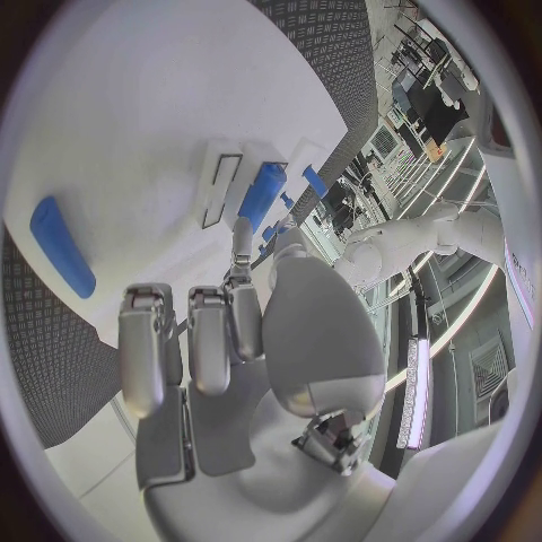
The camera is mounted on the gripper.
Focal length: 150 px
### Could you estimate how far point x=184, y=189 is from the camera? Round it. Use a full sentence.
Point x=184, y=189 sits 3 inches from the camera.

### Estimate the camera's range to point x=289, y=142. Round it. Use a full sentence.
In this image, the depth of point x=289, y=142 is roughly 5 inches.

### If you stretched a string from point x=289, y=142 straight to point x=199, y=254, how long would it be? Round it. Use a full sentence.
Measured point to point, point x=289, y=142 and point x=199, y=254 are 6 inches apart.

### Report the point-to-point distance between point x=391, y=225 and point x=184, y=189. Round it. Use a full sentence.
Taking depth into account, point x=391, y=225 and point x=184, y=189 are 17 inches apart.

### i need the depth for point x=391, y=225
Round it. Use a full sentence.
From the viewpoint of this photo, point x=391, y=225 is 12 inches away.

